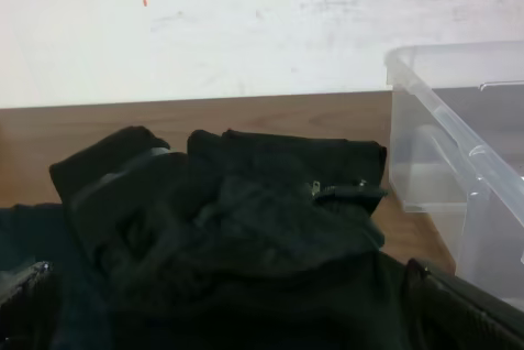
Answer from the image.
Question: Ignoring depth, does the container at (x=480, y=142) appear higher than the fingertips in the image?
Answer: yes

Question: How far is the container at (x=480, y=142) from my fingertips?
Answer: approx 17.1 centimeters

